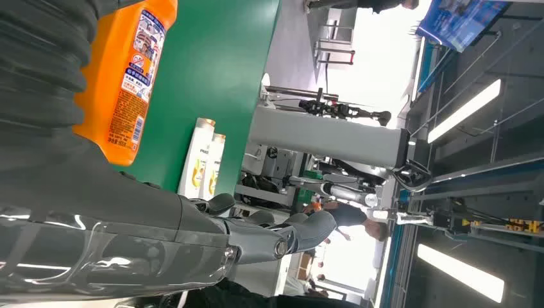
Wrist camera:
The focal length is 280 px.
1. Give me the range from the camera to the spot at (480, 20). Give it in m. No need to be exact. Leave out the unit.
2.62
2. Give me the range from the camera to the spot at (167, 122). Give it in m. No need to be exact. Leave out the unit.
0.43
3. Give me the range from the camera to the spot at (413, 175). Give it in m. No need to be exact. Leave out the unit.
1.27
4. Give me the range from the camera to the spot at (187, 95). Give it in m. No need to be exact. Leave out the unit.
0.46
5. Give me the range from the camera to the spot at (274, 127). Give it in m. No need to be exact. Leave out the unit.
1.28
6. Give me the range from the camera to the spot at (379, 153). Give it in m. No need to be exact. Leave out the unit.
1.15
